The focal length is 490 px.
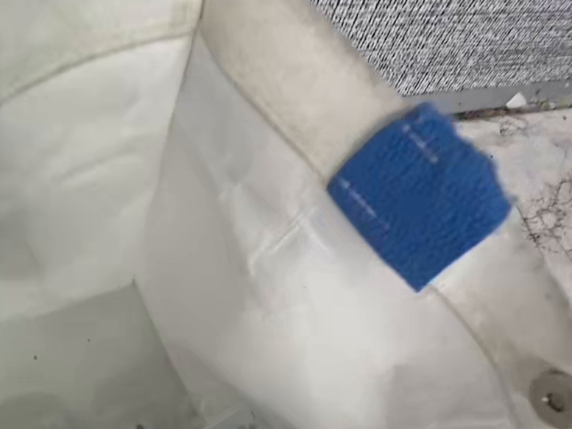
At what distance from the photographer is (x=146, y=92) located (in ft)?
0.494

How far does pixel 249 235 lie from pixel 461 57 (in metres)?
0.352

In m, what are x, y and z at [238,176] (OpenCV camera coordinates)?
(-0.016, -0.011, 0.163)

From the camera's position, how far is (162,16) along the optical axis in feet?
0.437

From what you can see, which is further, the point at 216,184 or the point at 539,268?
the point at 216,184

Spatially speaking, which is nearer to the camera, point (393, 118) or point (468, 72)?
point (393, 118)

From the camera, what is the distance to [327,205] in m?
0.148

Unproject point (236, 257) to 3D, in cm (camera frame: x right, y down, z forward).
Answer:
(-1.9, 1.6, 18.5)

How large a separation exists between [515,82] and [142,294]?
42.4 cm

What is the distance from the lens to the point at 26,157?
0.451 feet

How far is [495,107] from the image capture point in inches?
18.91

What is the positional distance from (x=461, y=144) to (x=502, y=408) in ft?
0.238

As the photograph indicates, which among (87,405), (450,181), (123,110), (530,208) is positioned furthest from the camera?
(530,208)

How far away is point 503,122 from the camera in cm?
46.7

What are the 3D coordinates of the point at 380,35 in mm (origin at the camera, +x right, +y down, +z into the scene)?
(69, -124, 394)

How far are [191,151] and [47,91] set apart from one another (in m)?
0.057

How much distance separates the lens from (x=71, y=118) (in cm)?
13.8

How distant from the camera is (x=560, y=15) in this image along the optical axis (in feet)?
1.491

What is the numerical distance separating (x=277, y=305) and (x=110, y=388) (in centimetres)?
14.6

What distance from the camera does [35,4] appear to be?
0.352 ft

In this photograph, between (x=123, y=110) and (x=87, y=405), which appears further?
(x=87, y=405)

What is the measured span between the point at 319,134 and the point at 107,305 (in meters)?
0.203

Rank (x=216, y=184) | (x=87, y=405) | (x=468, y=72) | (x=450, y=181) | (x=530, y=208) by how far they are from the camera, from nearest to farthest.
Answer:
(x=450, y=181), (x=216, y=184), (x=87, y=405), (x=530, y=208), (x=468, y=72)
